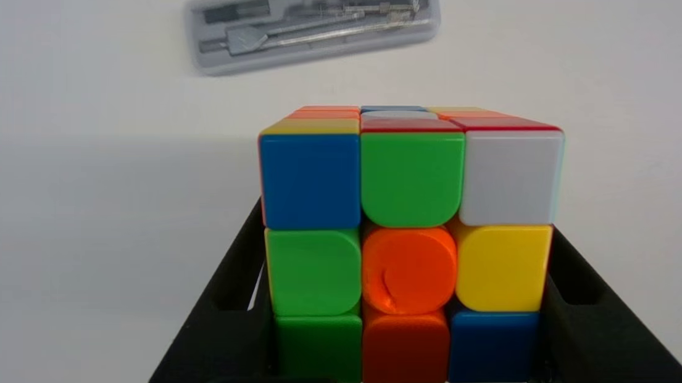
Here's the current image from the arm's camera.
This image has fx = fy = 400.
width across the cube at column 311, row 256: 0.02m
